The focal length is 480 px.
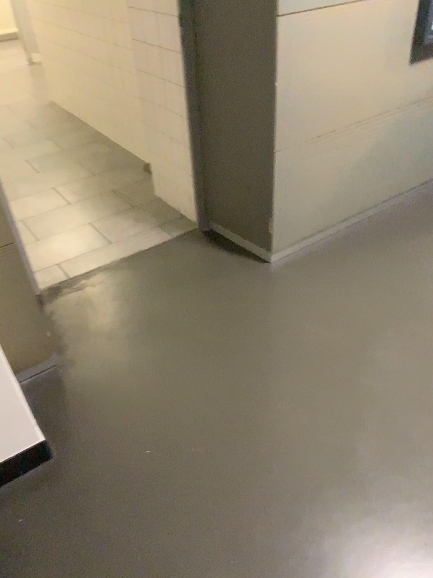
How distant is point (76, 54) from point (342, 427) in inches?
138

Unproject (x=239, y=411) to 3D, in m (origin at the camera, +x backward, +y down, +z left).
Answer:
(-1.69, 0.45, -0.08)

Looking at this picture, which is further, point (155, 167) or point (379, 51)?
point (155, 167)

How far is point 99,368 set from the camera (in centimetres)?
188

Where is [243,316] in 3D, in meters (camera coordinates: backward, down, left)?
(-2.09, 0.14, -0.12)

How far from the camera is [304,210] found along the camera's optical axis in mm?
2354

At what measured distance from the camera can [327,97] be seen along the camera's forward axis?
2.07m

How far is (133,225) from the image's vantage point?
2.75 m

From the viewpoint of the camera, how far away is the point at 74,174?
3.39 meters

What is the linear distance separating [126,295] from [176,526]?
1.12 meters

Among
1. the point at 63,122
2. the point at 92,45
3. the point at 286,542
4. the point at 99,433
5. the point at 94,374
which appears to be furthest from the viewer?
the point at 63,122

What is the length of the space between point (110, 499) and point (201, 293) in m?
1.02

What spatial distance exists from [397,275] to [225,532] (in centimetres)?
143

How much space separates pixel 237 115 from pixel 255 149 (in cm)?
17

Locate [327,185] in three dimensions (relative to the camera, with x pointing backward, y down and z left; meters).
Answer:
(-2.36, -0.48, -0.55)

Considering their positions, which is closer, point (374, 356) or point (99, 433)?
point (99, 433)

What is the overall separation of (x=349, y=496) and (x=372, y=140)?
1703 mm

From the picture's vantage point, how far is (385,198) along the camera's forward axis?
2.74 m

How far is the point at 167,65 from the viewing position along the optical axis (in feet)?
7.64

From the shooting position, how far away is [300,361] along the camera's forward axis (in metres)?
1.86

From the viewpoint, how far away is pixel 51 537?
4.50 ft

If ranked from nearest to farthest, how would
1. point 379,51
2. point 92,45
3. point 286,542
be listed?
point 286,542
point 379,51
point 92,45

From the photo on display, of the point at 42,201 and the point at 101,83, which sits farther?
the point at 101,83
